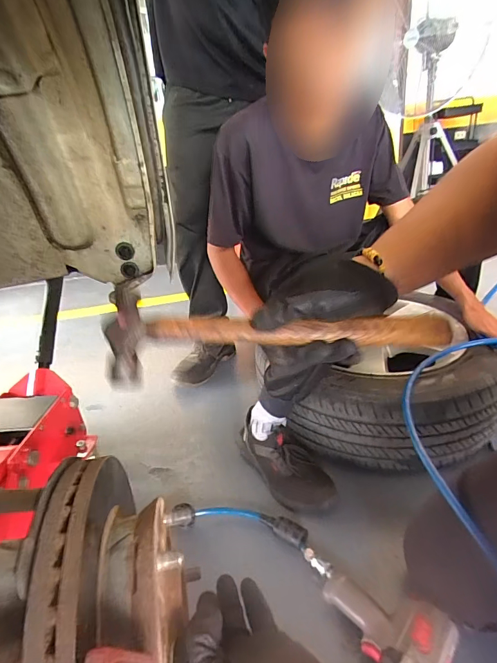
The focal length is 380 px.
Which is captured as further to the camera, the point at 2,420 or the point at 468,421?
the point at 2,420

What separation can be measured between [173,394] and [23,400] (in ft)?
1.299

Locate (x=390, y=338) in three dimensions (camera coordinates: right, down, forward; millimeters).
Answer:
(141, 7, 380)

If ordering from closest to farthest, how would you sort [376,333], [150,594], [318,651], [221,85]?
[150,594], [376,333], [318,651], [221,85]

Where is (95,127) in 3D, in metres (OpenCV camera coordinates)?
(-0.167, -0.222, 0.416)

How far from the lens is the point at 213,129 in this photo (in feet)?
3.262

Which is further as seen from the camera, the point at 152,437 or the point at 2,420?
the point at 152,437

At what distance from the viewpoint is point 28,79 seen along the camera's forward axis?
357mm

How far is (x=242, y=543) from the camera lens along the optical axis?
2.350ft

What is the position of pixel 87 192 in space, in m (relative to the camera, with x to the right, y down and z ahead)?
(-0.200, -0.172, 0.473)

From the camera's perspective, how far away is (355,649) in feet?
1.832

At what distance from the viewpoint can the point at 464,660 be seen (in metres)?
0.536

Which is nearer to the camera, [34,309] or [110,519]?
[110,519]

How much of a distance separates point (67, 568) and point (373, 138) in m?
0.968

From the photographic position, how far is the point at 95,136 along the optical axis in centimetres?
42.6

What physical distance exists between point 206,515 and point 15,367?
128.1cm

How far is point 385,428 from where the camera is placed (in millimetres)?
767

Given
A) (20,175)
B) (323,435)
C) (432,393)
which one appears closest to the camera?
(20,175)

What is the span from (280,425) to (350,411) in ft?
0.516

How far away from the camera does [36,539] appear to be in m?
0.227

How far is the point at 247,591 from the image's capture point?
353mm

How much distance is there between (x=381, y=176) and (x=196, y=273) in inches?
22.56

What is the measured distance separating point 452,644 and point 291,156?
2.847 ft
